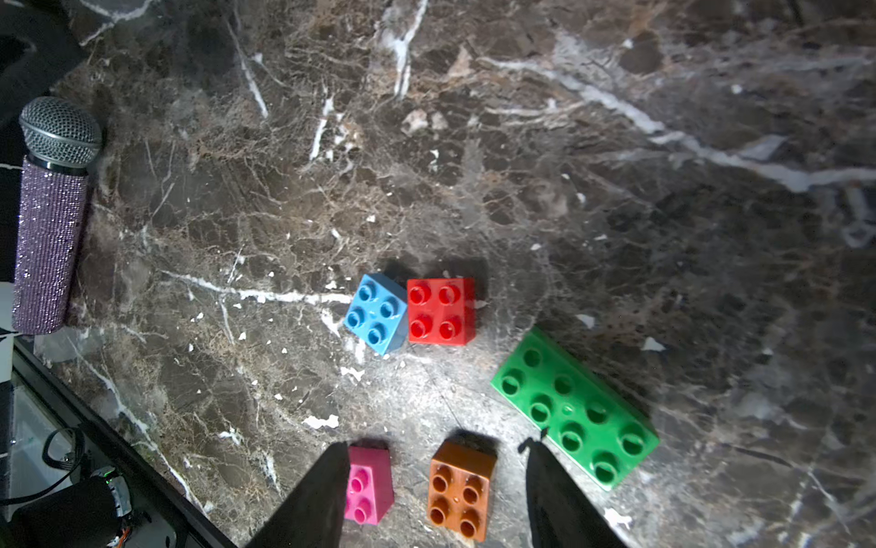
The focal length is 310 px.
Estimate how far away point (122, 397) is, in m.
0.320
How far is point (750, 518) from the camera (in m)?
0.127
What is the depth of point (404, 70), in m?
0.181
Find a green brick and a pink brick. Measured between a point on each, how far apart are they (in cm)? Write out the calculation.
Green brick: at (594, 425), depth ≈ 12.8 cm
Pink brick: at (369, 497), depth ≈ 17.8 cm
Gap in the image plane ≈ 12.1 cm
Depth gap = 17.8 − 12.8 = 5.0 cm
Distance = √(gap in the image plane² + depth gap²) = √(12.1² + 5.0²) = 13.1 cm
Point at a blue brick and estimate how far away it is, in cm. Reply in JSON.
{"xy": [375, 318], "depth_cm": 17.3}
